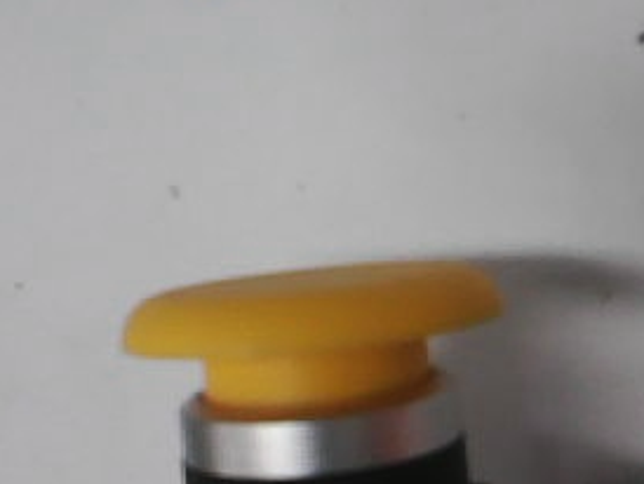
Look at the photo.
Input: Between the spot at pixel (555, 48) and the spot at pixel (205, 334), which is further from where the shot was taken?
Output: The spot at pixel (555, 48)
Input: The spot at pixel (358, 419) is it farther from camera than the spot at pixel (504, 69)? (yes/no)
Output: No
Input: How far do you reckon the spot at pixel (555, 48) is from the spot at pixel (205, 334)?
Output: 2.3 inches
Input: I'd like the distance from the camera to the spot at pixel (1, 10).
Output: 7.3 inches
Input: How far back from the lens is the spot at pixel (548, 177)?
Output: 5.6 inches
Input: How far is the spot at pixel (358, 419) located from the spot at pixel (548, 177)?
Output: 1.9 inches
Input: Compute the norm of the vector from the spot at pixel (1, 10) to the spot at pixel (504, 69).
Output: 3.3 inches
